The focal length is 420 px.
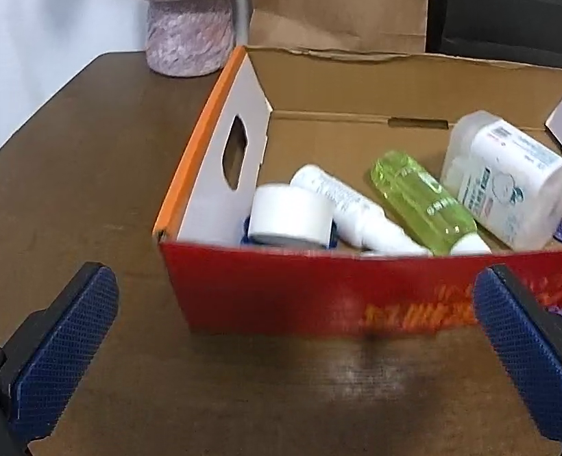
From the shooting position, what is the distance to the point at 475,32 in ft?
1.213

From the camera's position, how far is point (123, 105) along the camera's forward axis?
0.398 meters

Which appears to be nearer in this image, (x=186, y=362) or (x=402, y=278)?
(x=402, y=278)

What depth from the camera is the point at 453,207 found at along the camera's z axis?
236mm

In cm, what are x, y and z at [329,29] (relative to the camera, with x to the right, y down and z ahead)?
(5.3, -21.5, 42.4)

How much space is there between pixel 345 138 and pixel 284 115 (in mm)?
62

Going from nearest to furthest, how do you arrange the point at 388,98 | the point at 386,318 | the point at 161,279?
the point at 386,318 < the point at 161,279 < the point at 388,98

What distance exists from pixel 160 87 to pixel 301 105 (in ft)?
0.555

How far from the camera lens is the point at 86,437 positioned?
167 millimetres

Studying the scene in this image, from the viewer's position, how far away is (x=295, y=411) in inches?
7.25

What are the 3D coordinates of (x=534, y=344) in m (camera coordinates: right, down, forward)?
(0.053, 0.028, 0.076)

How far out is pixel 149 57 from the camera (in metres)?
0.440

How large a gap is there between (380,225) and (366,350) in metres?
0.073

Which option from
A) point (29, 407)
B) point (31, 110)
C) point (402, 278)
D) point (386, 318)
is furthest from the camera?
point (31, 110)

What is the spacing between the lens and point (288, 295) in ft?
0.602

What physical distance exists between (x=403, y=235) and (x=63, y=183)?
0.255 metres

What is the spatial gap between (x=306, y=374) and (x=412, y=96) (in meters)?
0.260

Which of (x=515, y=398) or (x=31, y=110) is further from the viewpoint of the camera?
(x=31, y=110)

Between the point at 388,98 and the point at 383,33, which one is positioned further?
the point at 383,33

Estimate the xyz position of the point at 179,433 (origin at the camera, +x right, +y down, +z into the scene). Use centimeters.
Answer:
(-4.6, 9.6, 17.4)

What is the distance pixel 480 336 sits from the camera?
0.680 feet

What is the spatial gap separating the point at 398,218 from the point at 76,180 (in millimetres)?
244

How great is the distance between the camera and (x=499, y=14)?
35.3 centimetres
